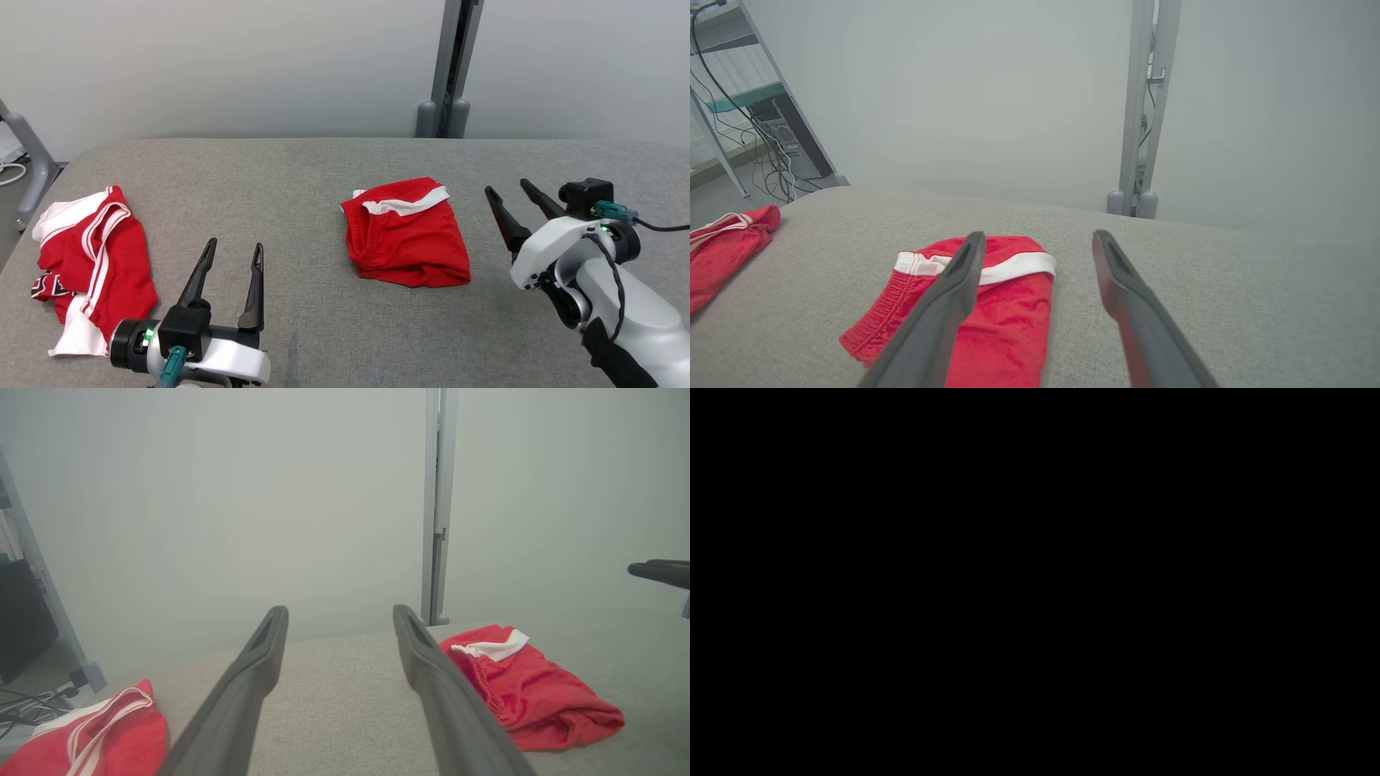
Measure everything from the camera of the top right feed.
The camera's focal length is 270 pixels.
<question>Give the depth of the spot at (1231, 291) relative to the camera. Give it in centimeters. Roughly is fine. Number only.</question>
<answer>24</answer>
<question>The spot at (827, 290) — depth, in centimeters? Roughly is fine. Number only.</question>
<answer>29</answer>
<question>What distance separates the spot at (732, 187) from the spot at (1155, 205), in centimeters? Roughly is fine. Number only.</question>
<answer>191</answer>
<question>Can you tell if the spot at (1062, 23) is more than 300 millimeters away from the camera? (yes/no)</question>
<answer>Yes.</answer>
